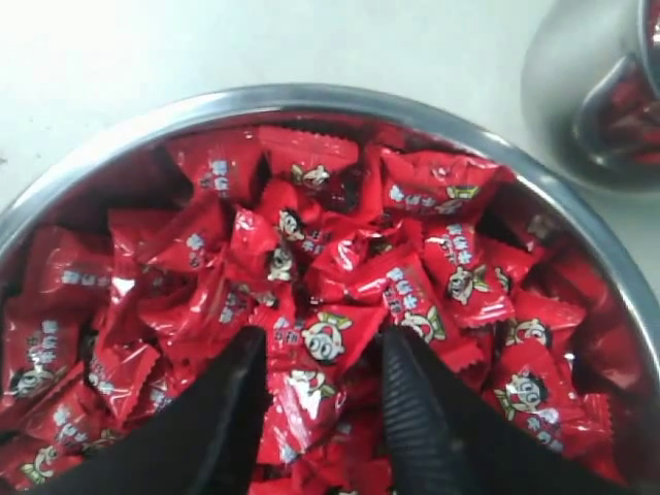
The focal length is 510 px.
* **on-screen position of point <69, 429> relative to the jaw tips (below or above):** below
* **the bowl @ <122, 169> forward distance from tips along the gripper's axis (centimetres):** 5
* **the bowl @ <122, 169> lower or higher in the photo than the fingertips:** higher
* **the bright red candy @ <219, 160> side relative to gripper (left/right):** left
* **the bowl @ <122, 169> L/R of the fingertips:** left
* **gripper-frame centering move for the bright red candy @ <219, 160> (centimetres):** left by 3, then up by 4
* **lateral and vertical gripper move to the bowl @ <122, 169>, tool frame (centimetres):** left by 6, then up by 3
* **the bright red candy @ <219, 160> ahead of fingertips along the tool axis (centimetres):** 5
